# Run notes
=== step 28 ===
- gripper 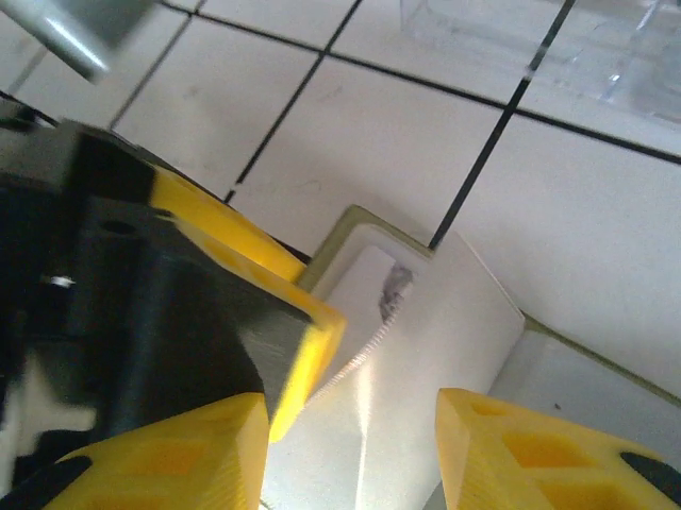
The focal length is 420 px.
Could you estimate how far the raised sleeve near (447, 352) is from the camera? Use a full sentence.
The camera sees the raised sleeve near (447, 352) at a depth of 0.145 metres.
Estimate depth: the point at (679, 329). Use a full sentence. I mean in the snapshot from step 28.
The point at (679, 329) appears at a camera distance of 0.140 metres.
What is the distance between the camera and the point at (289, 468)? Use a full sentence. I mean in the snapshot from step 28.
In camera coordinates, the point at (289, 468) has a depth of 0.146 metres.
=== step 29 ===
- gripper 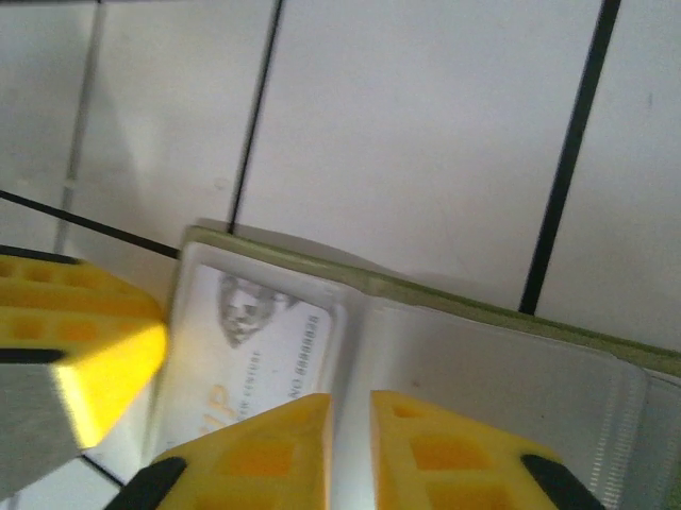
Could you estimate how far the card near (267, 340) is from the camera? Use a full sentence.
The range from the camera to the card near (267, 340) is 0.129 metres.
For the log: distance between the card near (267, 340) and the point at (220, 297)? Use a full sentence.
A straight line from the card near (267, 340) to the point at (220, 297) would be 0.022 metres long.
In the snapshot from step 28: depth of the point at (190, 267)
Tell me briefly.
The depth of the point at (190, 267) is 0.074 metres.
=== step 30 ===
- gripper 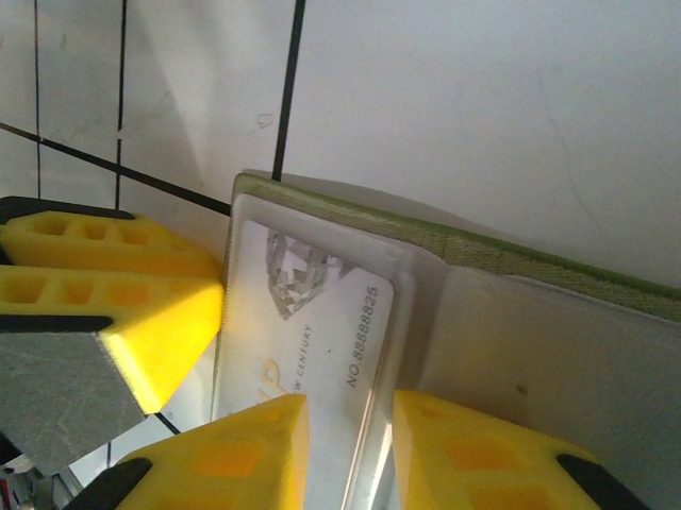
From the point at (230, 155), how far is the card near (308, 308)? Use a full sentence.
The direct distance between the point at (230, 155) and the card near (308, 308) works out to 0.061 metres.
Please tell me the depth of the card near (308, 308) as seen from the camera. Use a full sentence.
From the lens, the card near (308, 308) is about 0.107 metres away.
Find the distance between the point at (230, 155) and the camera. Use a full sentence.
The z-distance from the camera to the point at (230, 155) is 0.135 metres.
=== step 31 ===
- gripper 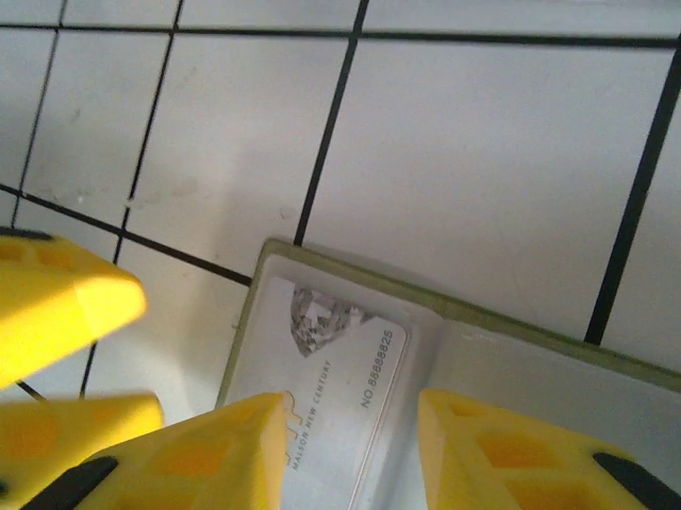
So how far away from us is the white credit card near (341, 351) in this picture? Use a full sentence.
The depth of the white credit card near (341, 351) is 0.136 metres.
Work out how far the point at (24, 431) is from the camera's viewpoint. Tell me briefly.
The point at (24, 431) is at a depth of 0.088 metres.
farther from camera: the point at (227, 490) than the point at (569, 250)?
Nope
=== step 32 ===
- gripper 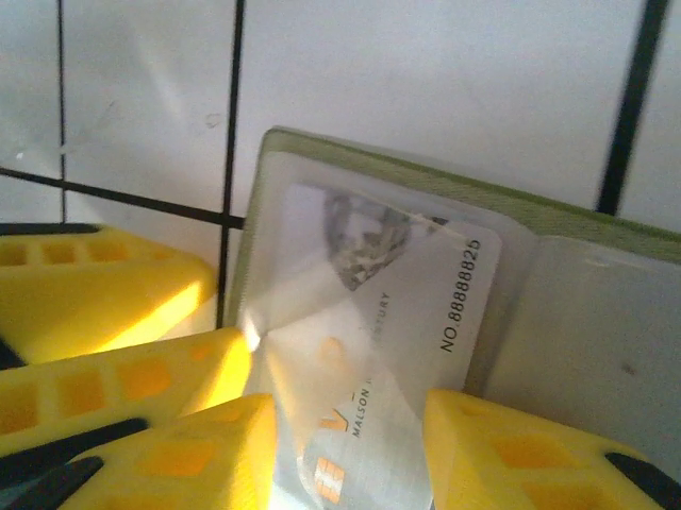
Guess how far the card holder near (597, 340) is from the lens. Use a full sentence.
The card holder near (597, 340) appears at a camera distance of 0.076 metres.
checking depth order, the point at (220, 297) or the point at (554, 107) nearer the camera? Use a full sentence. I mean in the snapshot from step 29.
When the point at (220, 297) and the point at (554, 107) are compared by distance to the camera, the closer is the point at (554, 107).
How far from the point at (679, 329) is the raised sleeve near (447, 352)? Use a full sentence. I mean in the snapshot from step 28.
The distance separating the raised sleeve near (447, 352) and the point at (679, 329) is roughly 0.078 metres.
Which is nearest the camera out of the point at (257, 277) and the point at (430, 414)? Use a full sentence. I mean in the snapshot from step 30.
In the depth comparison of the point at (257, 277) and the point at (430, 414), the closer one is the point at (430, 414).
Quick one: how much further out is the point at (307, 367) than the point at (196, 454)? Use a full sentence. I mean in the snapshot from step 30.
Relative to the camera, the point at (307, 367) is deeper than the point at (196, 454) by 0.041 metres.
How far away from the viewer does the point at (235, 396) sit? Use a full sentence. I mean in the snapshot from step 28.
Looking through the camera, the point at (235, 396) is about 0.087 metres away.
